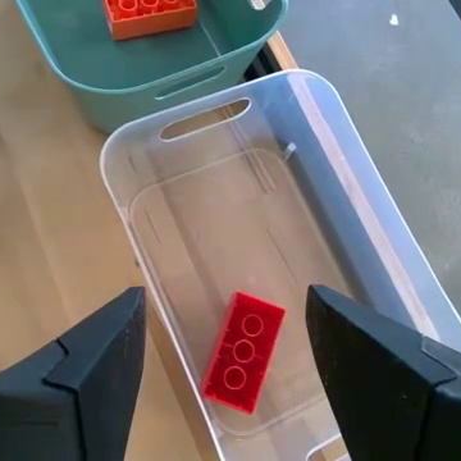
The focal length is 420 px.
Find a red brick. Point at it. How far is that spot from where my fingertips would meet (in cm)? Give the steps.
Where the fingertips would meet: at (233, 303), depth ≈ 10.9 cm
Red brick: at (242, 351), depth ≈ 24.8 cm
Ahead = object depth - fingertip depth = 24.8 - 10.9 = 13.9 cm
Right of the fingertips ≈ 1.9 cm
Down from the fingertips ≈ 5.3 cm
Straight-line distance = √(ahead² + right² + down²) = √(13.9² + 1.9² + 5.3²) = 15.0 cm
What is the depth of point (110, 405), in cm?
7.4
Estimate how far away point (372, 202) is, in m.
0.289
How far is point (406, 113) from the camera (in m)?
1.152
